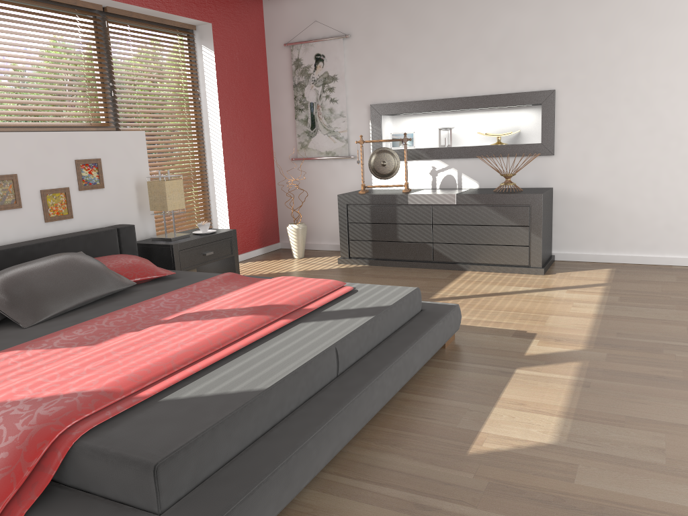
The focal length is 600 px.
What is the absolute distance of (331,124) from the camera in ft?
18.5

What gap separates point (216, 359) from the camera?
2.07m

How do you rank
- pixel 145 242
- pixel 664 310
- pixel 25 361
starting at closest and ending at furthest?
pixel 25 361 → pixel 664 310 → pixel 145 242

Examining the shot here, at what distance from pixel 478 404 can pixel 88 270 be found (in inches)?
80.2

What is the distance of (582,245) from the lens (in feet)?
15.8

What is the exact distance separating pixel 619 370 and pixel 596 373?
4.5 inches

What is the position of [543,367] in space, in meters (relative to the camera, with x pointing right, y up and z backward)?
(0.90, -0.50, -2.70)

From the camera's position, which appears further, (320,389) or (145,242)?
(145,242)

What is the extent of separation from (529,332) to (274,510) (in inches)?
78.0

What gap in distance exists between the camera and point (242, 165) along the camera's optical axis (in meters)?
5.56

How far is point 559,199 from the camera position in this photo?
15.9 feet

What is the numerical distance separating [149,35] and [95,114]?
0.93 meters

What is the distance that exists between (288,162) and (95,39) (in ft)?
7.11

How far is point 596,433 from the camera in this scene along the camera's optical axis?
2095 millimetres

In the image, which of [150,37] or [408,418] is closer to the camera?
[408,418]

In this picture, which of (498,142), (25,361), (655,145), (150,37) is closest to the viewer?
(25,361)

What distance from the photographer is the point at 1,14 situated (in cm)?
364

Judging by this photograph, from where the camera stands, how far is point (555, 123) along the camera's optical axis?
474cm

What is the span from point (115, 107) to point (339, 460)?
352 centimetres

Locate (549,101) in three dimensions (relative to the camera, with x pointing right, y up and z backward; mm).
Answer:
(1630, 1237, -4716)

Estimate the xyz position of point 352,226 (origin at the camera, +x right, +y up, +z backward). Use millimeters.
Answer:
(72, 275, -5125)

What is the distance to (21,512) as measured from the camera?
1.44 metres
